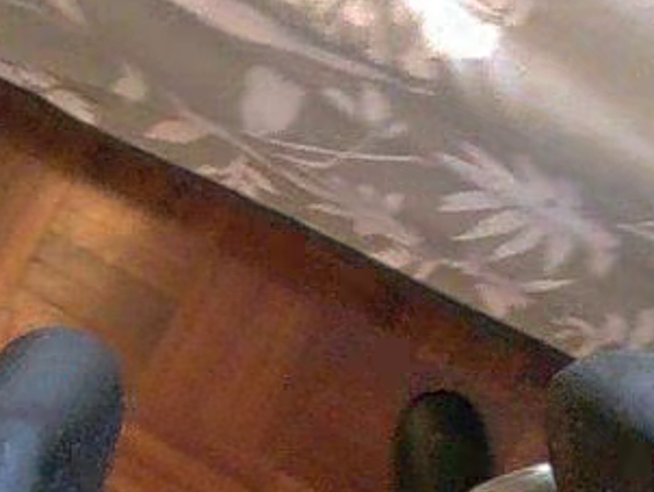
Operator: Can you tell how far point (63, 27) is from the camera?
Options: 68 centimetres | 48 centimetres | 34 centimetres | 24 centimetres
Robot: 34 centimetres
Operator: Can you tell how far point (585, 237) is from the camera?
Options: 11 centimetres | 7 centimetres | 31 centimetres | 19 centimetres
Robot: 31 centimetres
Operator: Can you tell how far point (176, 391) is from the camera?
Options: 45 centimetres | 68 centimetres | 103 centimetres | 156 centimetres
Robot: 68 centimetres
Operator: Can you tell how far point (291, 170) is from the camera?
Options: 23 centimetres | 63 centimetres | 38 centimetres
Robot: 38 centimetres
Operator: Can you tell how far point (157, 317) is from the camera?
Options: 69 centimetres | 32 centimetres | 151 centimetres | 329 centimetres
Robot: 69 centimetres
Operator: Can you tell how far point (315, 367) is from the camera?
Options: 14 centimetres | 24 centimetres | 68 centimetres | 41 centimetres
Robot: 68 centimetres
